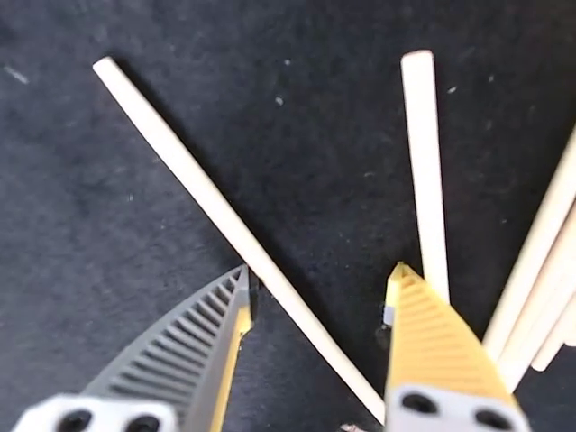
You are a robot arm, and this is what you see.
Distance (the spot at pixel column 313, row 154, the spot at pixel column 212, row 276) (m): 0.048
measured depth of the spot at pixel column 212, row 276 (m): 0.120
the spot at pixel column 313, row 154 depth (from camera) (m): 0.098
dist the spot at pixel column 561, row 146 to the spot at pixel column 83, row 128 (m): 0.111
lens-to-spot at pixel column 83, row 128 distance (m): 0.093
